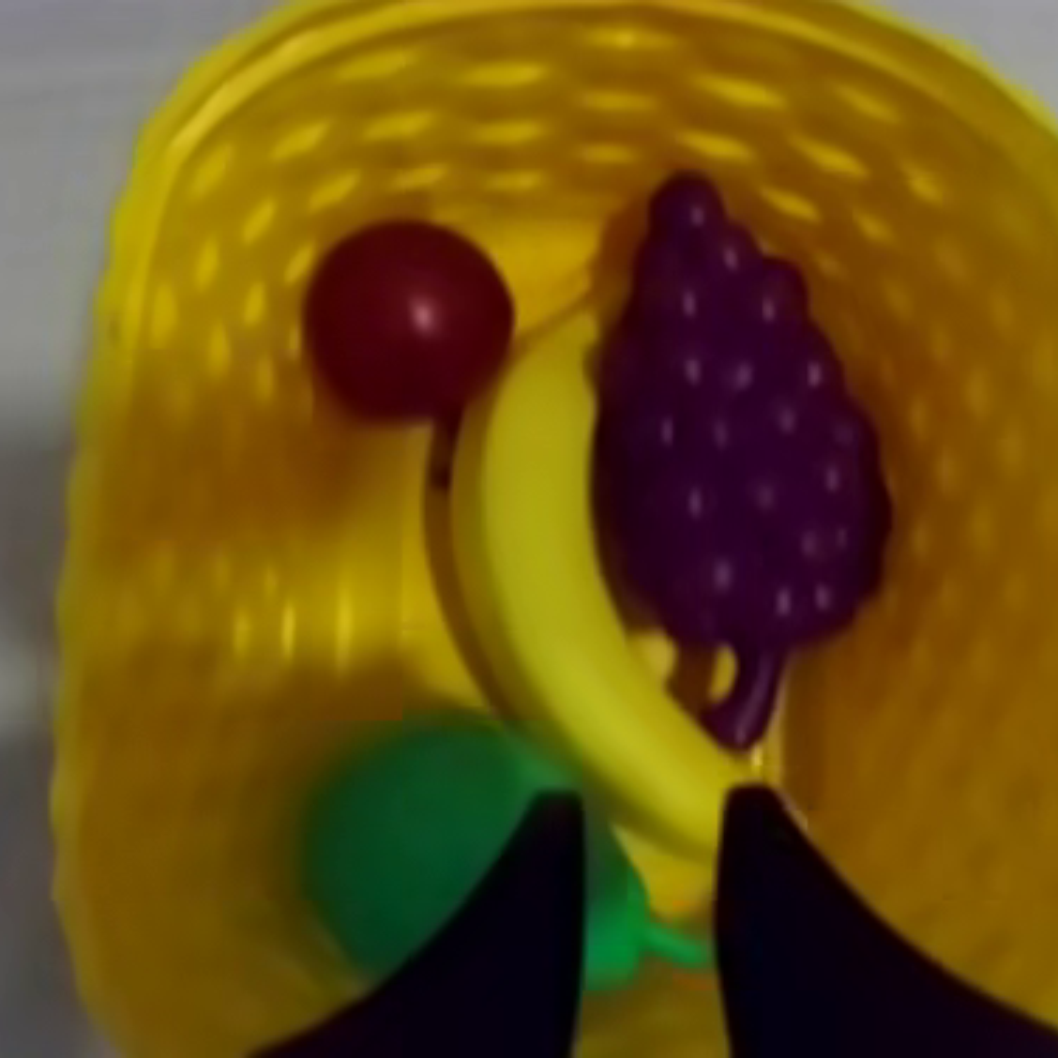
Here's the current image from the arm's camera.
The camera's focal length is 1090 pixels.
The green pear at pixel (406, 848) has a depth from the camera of 0.231 m.
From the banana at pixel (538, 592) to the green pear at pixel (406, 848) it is 0.067 m.
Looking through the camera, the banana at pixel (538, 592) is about 0.255 m away.
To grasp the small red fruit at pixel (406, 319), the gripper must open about 0.053 m.
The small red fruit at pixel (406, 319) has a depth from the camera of 0.254 m.
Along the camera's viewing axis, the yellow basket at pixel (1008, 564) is 0.230 m out.
